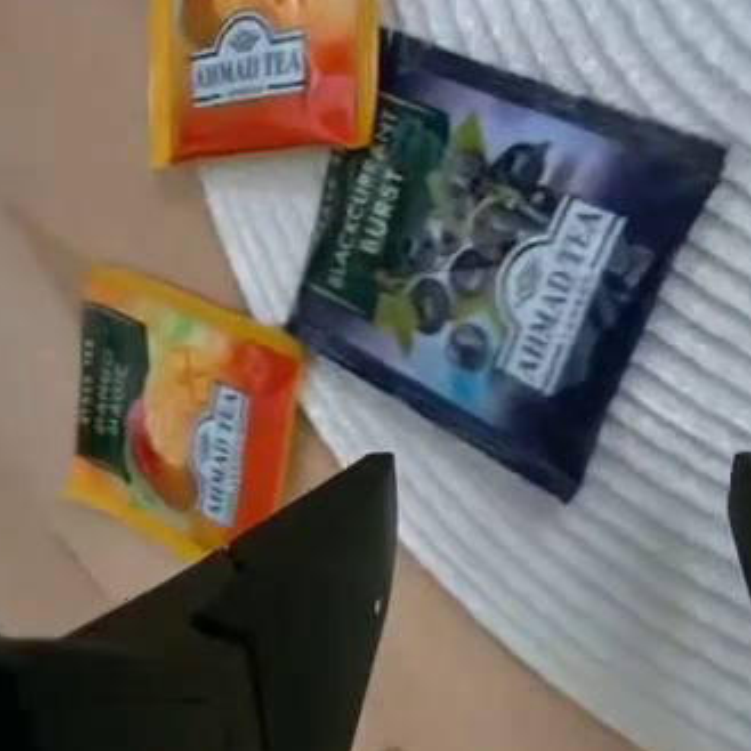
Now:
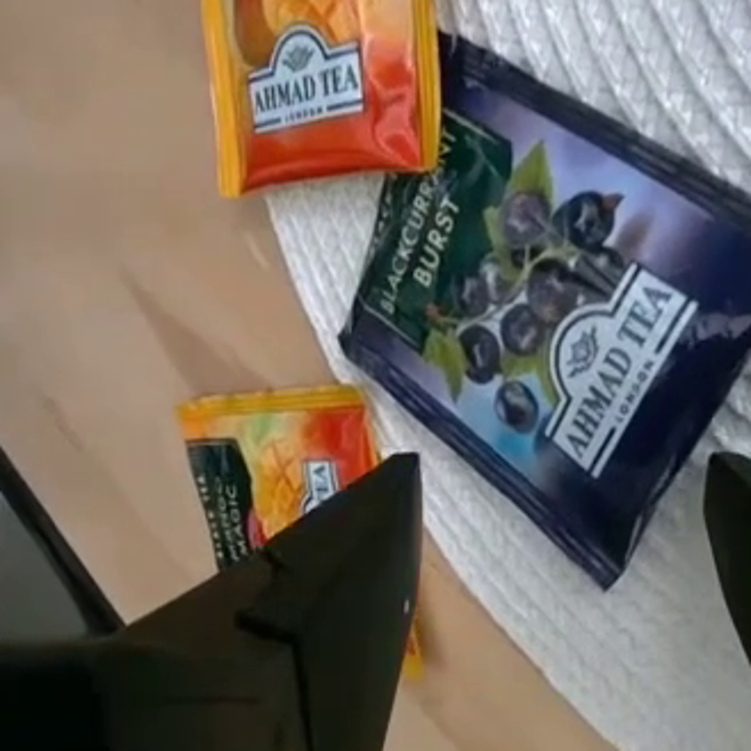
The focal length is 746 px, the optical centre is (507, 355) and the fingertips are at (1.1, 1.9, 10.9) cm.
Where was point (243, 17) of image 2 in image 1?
[191, 0]
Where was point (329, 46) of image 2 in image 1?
[275, 32]
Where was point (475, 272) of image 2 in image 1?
[421, 231]
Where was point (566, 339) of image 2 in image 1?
[510, 273]
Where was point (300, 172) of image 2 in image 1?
[237, 146]
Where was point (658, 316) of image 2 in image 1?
[592, 235]
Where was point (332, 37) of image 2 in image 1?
[278, 24]
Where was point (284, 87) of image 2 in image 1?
[226, 66]
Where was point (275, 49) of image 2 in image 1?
[221, 31]
